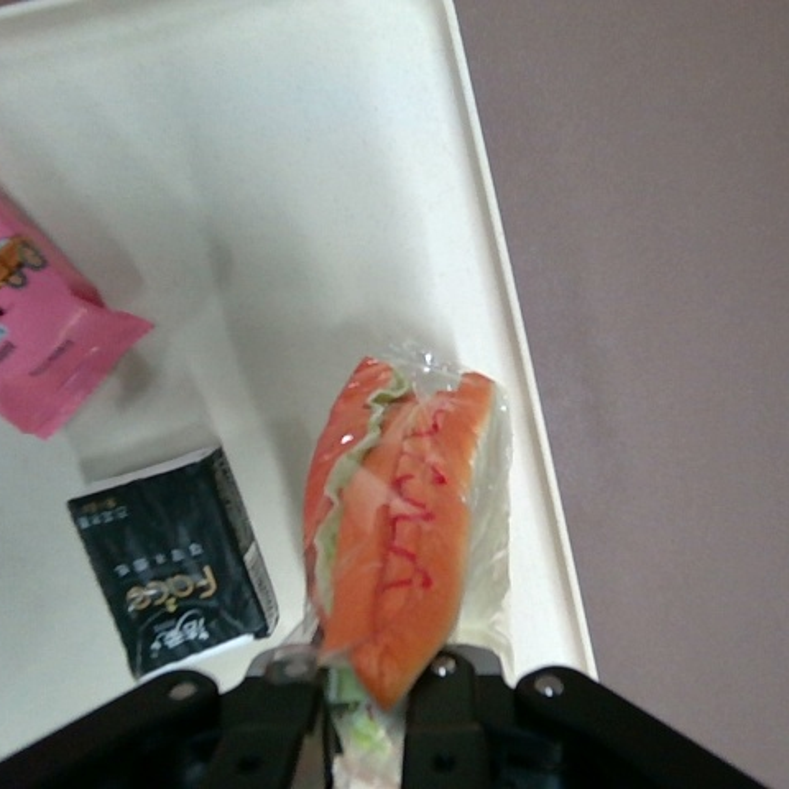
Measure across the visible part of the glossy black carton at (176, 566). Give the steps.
Actual span: about 6.9 cm
Edges: (144, 475), (207, 651)
Apparent span = sqrt((207 - 144)^2 + (651 - 475)^2) = 187 px
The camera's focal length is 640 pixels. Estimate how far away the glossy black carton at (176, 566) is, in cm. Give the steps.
Depth = focal length * actual span / apparent span = 640 * 6.9 / 187 = 23.6 cm
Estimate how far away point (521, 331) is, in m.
0.242
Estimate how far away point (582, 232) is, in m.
0.243
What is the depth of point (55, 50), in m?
0.222
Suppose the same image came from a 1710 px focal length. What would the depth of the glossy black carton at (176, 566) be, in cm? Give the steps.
Depth = focal length * actual span / apparent span = 1710 * 6.9 / 187 = 63.1 cm
